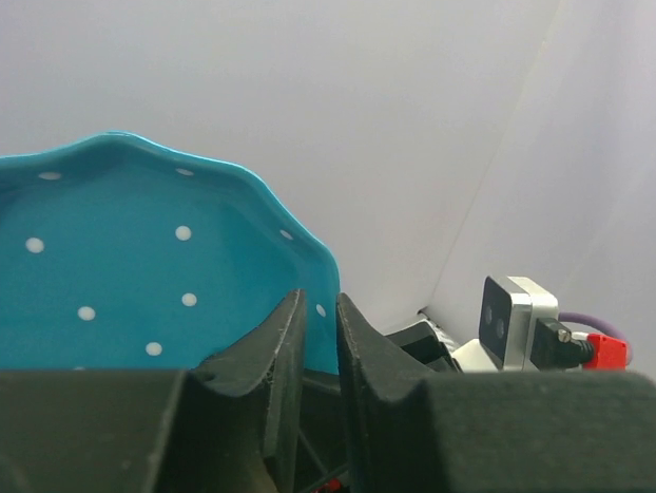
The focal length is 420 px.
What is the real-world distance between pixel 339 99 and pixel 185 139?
0.207m

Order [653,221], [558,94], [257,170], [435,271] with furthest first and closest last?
[435,271] → [558,94] → [653,221] → [257,170]

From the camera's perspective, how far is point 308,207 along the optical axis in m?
0.607

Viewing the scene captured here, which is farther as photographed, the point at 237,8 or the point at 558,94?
the point at 558,94

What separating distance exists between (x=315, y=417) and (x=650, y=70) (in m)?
0.736

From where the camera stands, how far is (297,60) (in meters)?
0.472

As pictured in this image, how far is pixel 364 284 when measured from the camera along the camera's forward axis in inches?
31.66

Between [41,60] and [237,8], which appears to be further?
[237,8]

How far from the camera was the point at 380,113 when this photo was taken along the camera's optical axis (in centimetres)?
59.3

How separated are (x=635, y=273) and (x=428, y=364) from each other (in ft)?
2.166

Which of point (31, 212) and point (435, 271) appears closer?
point (31, 212)

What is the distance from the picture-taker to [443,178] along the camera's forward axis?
2.572ft

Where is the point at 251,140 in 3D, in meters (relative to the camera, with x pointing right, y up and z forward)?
(-0.090, 0.125, 0.489)

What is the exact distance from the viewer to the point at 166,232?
179 mm

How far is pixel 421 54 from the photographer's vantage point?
22.97 inches

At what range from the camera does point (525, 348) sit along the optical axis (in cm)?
19.7

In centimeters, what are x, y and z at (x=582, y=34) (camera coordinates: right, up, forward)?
(41.9, 34.8, 68.1)

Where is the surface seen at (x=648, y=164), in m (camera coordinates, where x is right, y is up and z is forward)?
(0.501, 0.129, 0.647)

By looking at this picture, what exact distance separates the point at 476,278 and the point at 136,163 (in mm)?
869

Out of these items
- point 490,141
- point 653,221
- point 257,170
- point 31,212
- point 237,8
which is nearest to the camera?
point 31,212

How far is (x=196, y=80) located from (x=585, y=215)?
67.6 centimetres

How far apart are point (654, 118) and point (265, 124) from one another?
1.936ft

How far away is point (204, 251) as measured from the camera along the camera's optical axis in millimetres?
186
